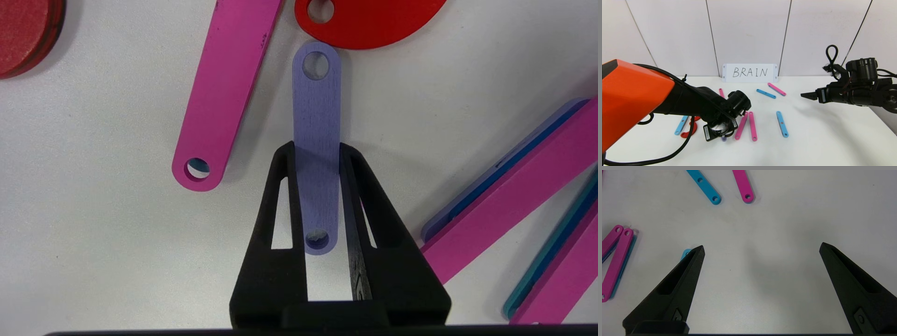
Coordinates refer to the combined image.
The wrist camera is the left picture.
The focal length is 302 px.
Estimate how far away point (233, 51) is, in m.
0.103
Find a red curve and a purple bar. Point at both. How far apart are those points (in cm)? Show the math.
Red curve: pixel (368, 23), depth: about 10.5 cm
Purple bar: pixel (317, 116), depth: about 11.2 cm
Difference across the image: about 3.6 cm
Depth difference = 11.2 - 10.5 = 0.7 cm
Total distance = sqrt(difference across the image^2 + depth difference^2) = sqrt(3.6^2 + 0.7^2) = 3.7 cm
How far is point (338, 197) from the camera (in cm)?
12.8
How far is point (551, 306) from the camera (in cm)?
13.8
